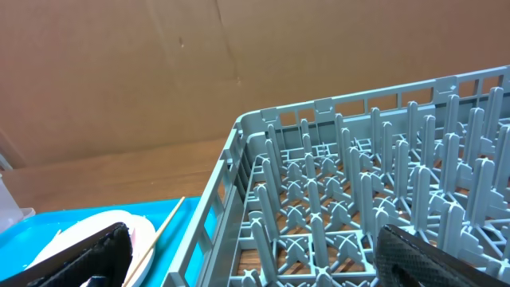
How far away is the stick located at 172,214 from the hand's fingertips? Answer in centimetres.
about 31.0 cm
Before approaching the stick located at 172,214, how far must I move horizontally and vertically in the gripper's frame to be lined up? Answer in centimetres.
left 11.8 cm, down 17.8 cm
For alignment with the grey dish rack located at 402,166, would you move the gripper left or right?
right
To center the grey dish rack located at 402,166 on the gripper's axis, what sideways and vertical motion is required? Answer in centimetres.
right 17.5 cm, down 8.0 cm
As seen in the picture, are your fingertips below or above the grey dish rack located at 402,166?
below
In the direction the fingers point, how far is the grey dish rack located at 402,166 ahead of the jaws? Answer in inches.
about 7.6 in
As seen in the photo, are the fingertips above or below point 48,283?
above
